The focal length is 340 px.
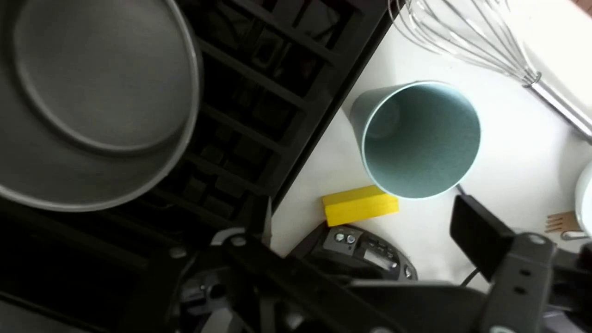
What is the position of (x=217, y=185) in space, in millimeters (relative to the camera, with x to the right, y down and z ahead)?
(-92, 19, 385)

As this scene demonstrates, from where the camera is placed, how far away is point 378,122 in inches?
14.48

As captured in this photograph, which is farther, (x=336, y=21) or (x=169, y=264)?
(x=336, y=21)

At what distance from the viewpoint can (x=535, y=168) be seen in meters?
0.393

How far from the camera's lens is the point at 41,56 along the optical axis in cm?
29.3

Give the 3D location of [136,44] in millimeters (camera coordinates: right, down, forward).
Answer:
(-140, -108, 295)

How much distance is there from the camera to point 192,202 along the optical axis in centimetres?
36.0

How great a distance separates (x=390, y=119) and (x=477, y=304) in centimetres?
29.7

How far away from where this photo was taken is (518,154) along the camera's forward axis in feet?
1.269

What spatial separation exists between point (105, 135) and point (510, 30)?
40.6 centimetres

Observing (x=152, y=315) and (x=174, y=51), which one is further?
(x=174, y=51)

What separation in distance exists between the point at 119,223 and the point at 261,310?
326 millimetres

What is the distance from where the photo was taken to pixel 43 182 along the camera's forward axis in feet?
0.866

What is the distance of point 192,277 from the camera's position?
10.1cm

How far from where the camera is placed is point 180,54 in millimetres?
299

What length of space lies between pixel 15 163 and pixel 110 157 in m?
0.071

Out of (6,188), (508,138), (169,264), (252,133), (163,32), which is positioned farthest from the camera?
(508,138)

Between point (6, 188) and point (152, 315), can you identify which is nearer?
point (152, 315)

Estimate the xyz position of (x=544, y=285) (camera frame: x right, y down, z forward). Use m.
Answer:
(0.063, 0.030, 0.087)

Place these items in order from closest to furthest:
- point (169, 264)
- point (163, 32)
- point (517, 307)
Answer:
1. point (517, 307)
2. point (169, 264)
3. point (163, 32)

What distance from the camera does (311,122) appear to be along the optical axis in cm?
33.3

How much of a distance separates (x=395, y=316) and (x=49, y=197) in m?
0.267

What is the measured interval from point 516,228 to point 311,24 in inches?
13.60
